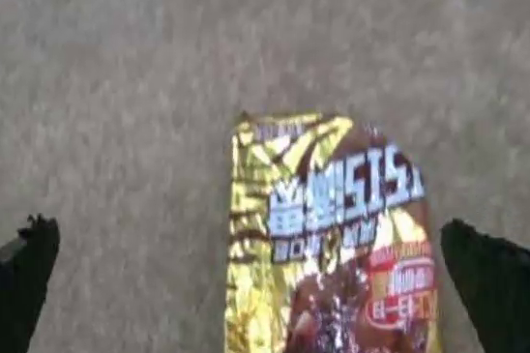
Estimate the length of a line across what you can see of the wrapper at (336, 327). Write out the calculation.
Actual size ≈ 7.1 cm
Opposite edges: (224, 327), (438, 327)
Apparent size = 438 − 224 = 214 px
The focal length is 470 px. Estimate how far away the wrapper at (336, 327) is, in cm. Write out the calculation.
Distance from the camera = focal length × actual size / apparent size = 470 × 7.1 / 214 = 15.6 cm
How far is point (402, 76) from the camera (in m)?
0.20
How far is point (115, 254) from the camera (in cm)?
19.9
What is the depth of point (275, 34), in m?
0.21
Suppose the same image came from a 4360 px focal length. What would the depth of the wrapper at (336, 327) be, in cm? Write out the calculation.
Distance from the camera = focal length × actual size / apparent size = 4360 × 7.1 / 214 = 144.7 cm
